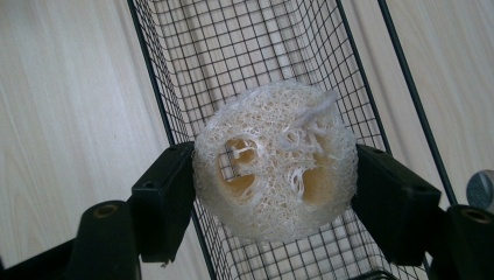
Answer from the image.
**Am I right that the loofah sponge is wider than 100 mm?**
nope

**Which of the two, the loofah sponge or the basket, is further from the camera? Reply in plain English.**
My answer is the basket.

